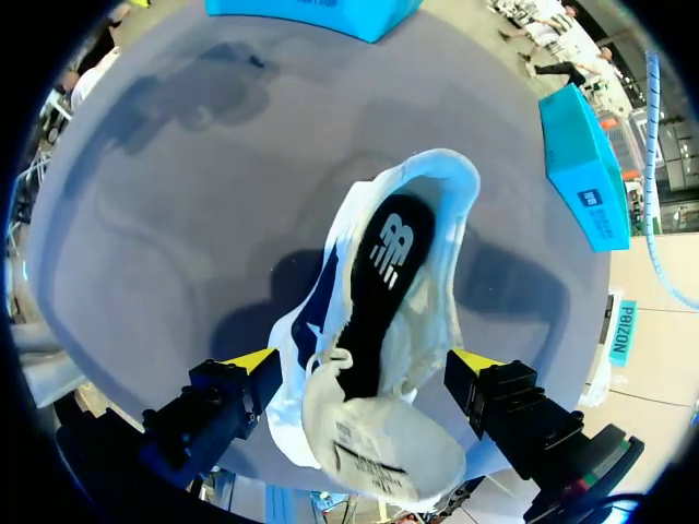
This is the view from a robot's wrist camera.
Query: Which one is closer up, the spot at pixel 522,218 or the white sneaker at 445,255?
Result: The white sneaker at 445,255.
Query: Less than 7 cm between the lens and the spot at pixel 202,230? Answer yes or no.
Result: No.
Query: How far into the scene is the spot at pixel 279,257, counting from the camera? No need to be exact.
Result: Around 20 cm.
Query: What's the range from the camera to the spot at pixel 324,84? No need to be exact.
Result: Around 21 cm.
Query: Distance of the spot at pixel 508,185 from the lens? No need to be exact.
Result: Around 29 cm.
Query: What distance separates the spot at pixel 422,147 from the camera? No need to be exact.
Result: Around 24 cm.
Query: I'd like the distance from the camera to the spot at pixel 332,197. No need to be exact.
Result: Around 21 cm.
